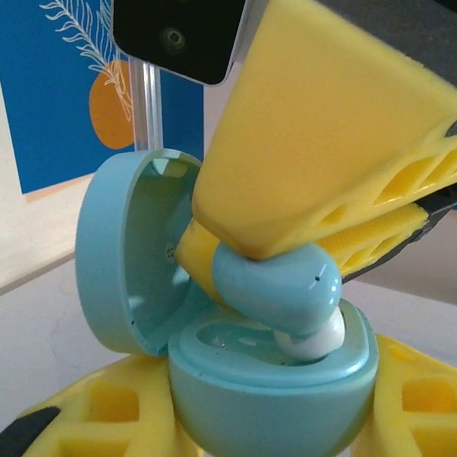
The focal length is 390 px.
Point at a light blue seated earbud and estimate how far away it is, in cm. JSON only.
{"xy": [288, 292], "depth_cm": 5.5}
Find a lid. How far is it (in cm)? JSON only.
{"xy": [137, 299], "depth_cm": 7.3}
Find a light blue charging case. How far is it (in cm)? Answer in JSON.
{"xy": [248, 401], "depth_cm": 5.7}
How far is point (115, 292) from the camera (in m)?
0.060
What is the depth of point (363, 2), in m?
0.062
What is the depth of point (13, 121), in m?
0.553
